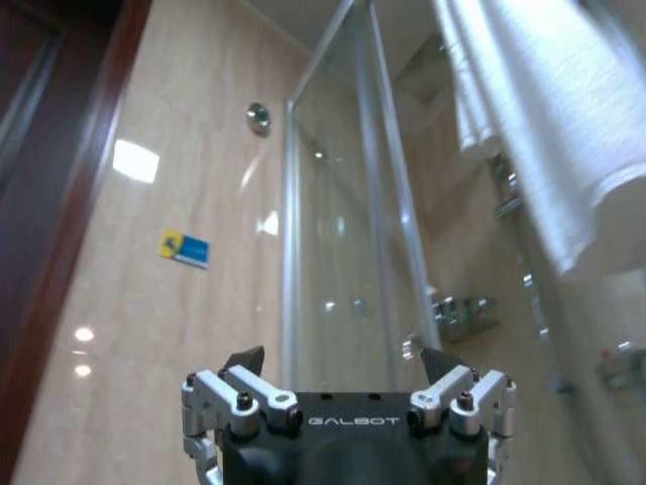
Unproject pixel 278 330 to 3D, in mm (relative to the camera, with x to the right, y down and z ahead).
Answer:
(-141, 177, 943)

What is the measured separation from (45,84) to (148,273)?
1.682ft

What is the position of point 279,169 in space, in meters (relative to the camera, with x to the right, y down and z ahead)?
(-0.172, -0.212, 1.171)

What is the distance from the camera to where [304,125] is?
1.258 meters

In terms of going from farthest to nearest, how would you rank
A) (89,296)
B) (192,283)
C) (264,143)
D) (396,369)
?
(264,143), (192,283), (89,296), (396,369)

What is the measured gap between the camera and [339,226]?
2.931 feet

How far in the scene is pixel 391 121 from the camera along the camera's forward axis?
820 millimetres

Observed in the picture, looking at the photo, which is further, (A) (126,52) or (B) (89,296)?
(A) (126,52)

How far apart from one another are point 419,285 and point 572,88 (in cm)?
32.1

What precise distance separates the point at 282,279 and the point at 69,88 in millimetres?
721

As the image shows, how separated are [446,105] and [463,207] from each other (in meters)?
0.463

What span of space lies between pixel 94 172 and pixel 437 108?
1.539 m

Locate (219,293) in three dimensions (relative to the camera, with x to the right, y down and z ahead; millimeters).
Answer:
(-290, 90, 882)

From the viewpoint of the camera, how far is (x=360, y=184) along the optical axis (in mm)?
830

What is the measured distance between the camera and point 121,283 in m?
0.752

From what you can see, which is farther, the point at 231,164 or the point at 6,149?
the point at 231,164

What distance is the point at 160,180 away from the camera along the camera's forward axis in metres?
0.895

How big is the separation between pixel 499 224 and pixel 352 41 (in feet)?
2.692

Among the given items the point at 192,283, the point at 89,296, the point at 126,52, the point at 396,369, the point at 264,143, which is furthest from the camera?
the point at 264,143

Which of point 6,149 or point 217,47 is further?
point 217,47

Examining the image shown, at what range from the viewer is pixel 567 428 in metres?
1.022

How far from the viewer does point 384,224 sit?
71.2 cm

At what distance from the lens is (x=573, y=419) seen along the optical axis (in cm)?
101.6
